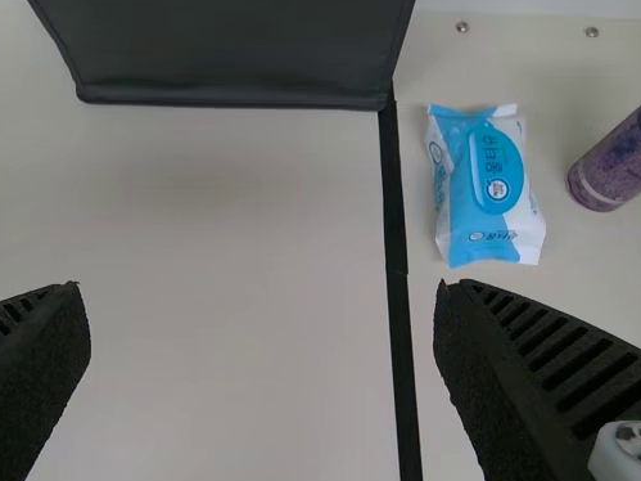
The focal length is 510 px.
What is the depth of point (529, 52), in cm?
52.6
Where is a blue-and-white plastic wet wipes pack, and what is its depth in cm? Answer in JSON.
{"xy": [490, 219], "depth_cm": 40.7}
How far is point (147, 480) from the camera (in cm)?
38.1
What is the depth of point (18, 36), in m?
0.504
